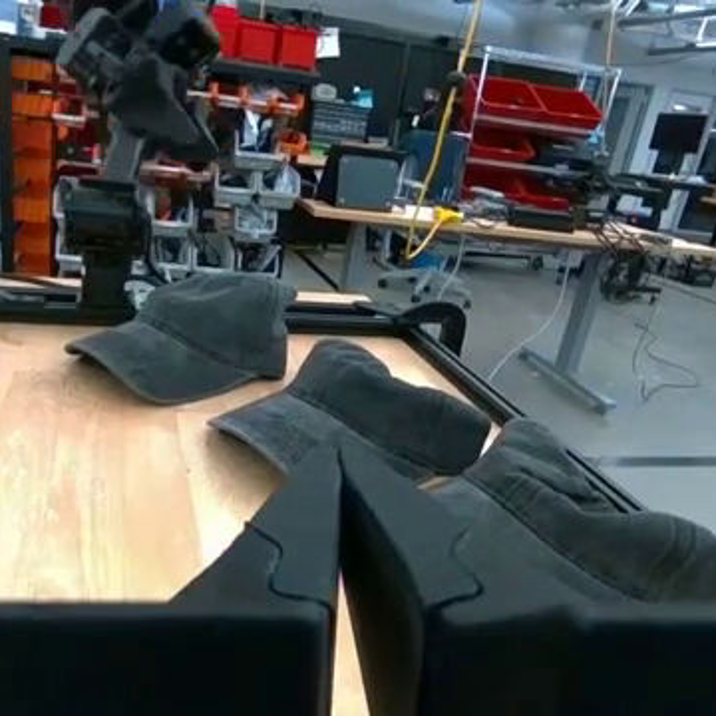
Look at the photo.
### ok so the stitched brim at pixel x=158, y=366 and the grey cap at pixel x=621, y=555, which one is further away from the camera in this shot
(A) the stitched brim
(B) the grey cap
(A) the stitched brim

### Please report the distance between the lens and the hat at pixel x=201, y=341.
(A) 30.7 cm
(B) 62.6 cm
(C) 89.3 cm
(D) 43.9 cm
(B) 62.6 cm

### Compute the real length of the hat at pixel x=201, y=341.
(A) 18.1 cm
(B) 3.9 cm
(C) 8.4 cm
(A) 18.1 cm

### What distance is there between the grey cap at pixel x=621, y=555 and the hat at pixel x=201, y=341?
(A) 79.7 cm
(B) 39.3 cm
(B) 39.3 cm

